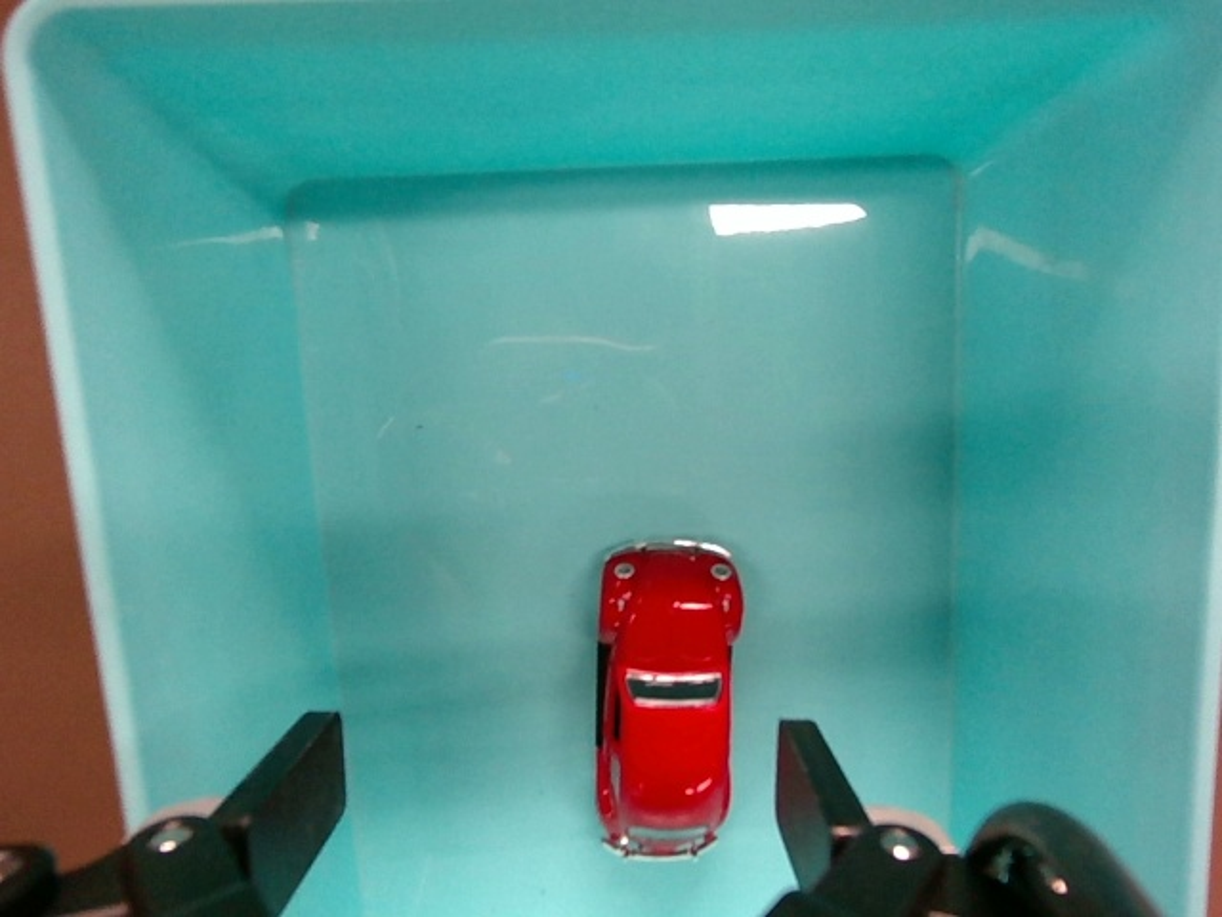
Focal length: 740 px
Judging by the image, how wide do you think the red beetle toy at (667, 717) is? About 1.7 in.
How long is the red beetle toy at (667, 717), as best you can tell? About 4.1 in.
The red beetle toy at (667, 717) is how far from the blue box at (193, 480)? About 5.8 in.
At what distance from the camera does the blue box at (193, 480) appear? About 7.1 in.
